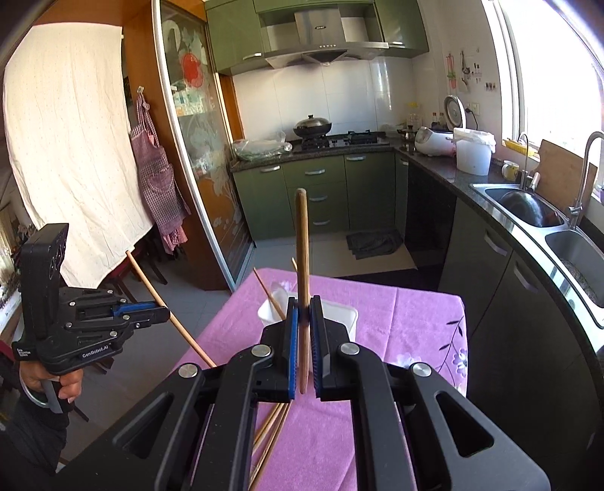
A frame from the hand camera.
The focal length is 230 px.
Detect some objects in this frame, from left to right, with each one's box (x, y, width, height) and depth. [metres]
1. checkered apron: [130, 94, 60, 159], 1.153 m
2. white plastic container: [257, 287, 102, 54], 0.325 m
3. black gas stove: [292, 130, 98, 24], 1.708 m
4. black wok with lid: [293, 114, 39, 25], 1.632 m
5. dark floor mat: [341, 264, 102, 27], 1.313 m
6. dark floor mat: [346, 229, 57, 30], 1.905 m
7. white rice cooker: [415, 96, 51, 60], 1.135 m
8. white plastic container: [453, 128, 42, 48], 0.824 m

